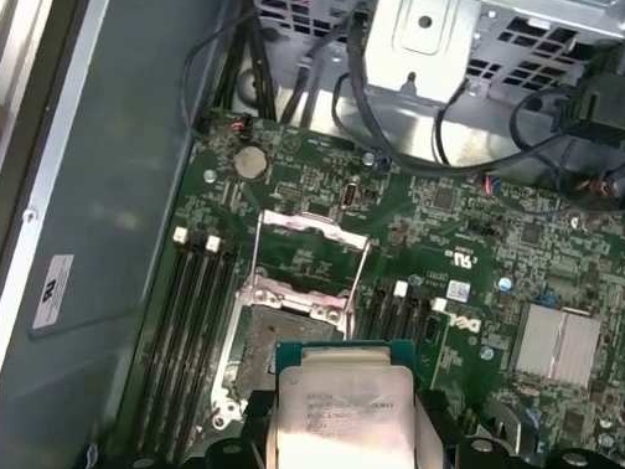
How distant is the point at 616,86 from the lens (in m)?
0.230

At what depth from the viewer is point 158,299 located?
0.311 m

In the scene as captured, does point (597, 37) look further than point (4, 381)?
Yes

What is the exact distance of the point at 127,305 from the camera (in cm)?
28.4

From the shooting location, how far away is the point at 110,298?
25.8 centimetres

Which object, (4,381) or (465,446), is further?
(4,381)

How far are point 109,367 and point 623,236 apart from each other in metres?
0.320

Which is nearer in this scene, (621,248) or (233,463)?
(233,463)

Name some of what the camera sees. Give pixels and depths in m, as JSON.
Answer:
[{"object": "cpu cover", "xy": [299, 222], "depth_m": 0.305}, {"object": "case wall", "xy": [113, 230], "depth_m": 0.241}]

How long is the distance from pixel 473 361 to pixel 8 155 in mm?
265

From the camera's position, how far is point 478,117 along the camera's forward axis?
0.321 meters

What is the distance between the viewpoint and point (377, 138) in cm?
26.7

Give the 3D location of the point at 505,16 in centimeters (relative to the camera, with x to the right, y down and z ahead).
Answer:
(9.6, -10.8, 23.8)

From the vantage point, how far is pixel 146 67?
224 millimetres

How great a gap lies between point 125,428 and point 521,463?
263mm

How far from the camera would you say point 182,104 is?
0.907 feet

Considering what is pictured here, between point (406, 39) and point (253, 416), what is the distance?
0.588ft

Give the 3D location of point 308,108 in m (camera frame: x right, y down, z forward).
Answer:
(-0.003, -0.084, 0.327)
